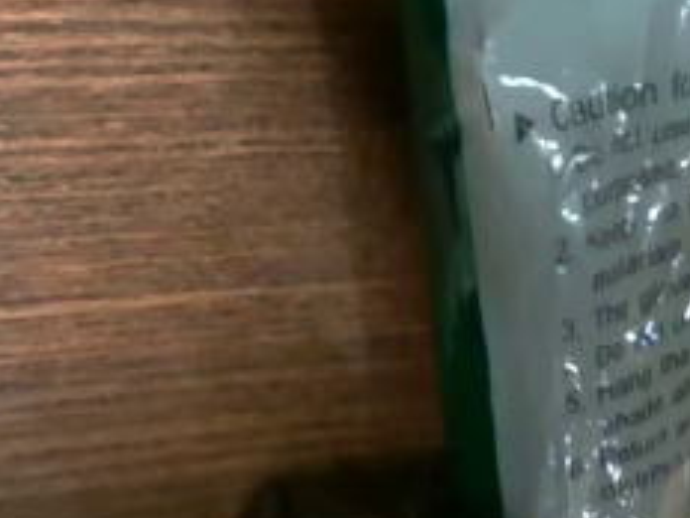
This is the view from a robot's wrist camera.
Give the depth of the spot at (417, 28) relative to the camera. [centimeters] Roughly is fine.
approximately 7 centimeters

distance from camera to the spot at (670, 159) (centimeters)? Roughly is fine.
approximately 8 centimeters

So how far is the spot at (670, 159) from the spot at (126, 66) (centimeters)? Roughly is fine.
approximately 5 centimeters

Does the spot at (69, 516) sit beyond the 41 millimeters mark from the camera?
yep

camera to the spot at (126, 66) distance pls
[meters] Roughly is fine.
approximately 0.08 meters

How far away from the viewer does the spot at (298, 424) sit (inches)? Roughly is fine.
approximately 4 inches

